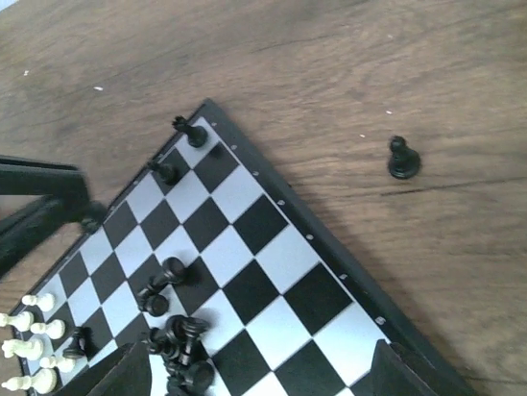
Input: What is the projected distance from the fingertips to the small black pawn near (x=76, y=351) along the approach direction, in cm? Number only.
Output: 15.1
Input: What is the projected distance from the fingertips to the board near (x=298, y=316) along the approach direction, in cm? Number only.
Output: 10.7
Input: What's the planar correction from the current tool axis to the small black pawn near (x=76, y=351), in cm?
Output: 14.4 to the left, 13.8 down
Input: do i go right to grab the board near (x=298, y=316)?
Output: yes
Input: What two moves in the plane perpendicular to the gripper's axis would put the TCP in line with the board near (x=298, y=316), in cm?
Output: 2.3 to the right, 6.8 down
